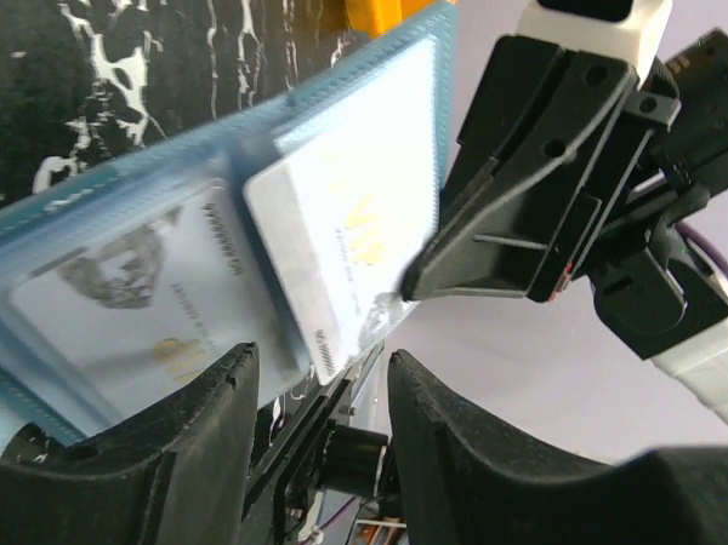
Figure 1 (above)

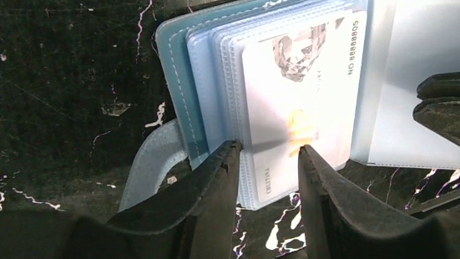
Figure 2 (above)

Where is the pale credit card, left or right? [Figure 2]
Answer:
right
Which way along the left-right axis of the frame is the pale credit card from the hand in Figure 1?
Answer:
left
